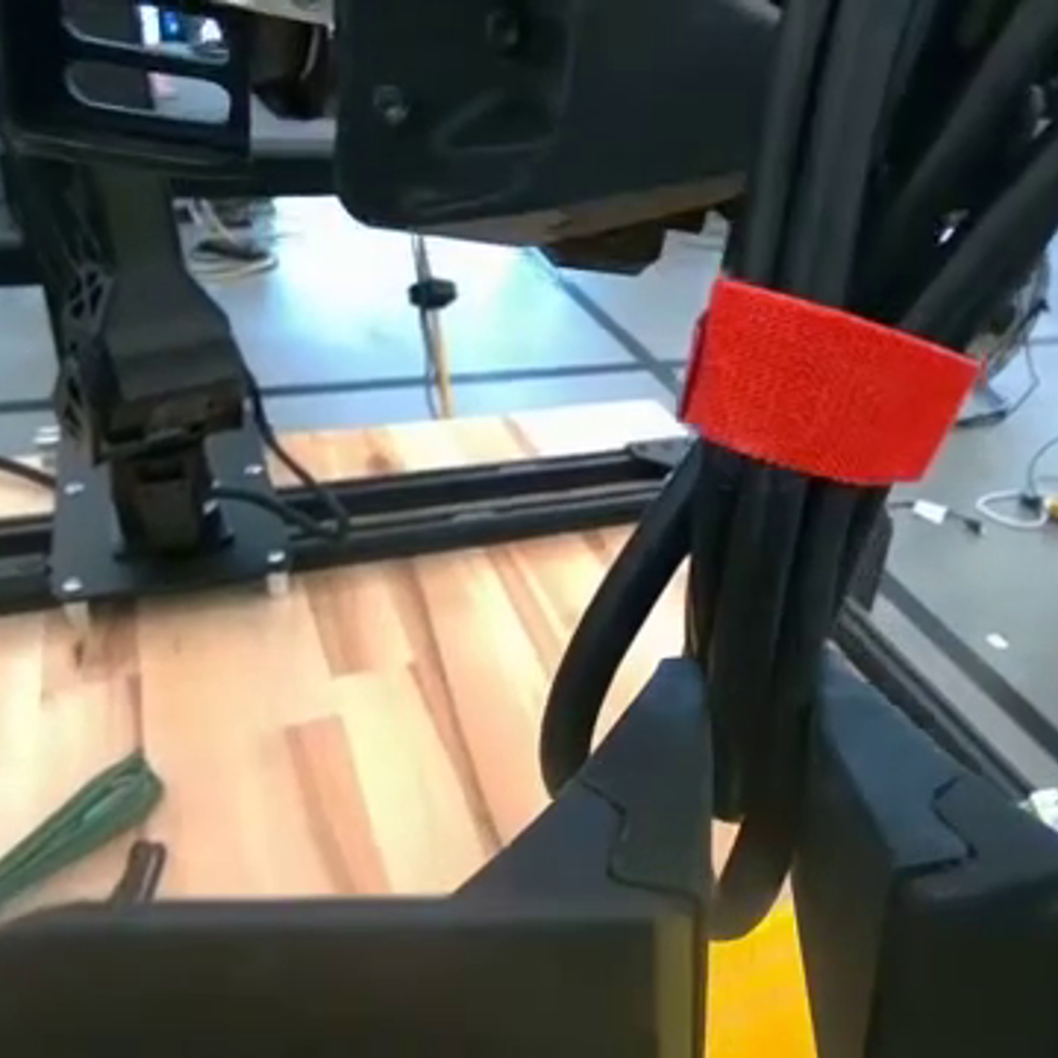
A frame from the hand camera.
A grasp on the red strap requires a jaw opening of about 15 mm.
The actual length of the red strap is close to 25 mm.
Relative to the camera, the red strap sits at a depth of 85 mm.
